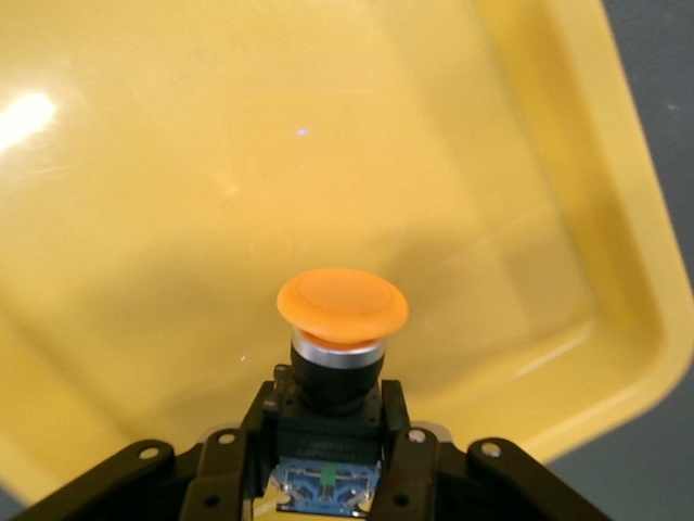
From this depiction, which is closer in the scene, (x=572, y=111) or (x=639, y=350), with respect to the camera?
(x=572, y=111)

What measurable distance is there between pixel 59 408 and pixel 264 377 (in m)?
0.084

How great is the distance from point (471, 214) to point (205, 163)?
106mm

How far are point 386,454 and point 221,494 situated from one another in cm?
5.4

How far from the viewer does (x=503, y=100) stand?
0.158 m

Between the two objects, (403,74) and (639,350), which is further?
(639,350)

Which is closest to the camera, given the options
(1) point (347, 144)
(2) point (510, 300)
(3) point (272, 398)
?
(3) point (272, 398)

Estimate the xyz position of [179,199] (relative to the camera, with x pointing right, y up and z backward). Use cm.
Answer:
(-6.5, 2.4, -15.9)

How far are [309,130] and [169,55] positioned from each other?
2.11 inches

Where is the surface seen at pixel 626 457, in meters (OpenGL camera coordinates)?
(0.149, -0.105, -0.224)

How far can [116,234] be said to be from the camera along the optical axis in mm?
162

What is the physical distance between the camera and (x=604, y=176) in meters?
0.149

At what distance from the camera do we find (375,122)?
6.16 inches

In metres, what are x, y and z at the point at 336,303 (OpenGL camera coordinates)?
(-0.004, -0.012, -0.125)

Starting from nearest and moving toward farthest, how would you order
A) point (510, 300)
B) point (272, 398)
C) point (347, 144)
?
point (272, 398) < point (347, 144) < point (510, 300)

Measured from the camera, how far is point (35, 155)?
0.150 m

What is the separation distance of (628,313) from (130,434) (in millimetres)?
227

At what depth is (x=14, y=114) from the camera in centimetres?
14.5

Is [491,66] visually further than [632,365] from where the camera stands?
No

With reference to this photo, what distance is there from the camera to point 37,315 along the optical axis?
16.9 centimetres

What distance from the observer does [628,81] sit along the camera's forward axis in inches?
6.36

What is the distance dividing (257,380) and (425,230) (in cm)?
9.9

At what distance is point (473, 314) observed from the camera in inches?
7.33
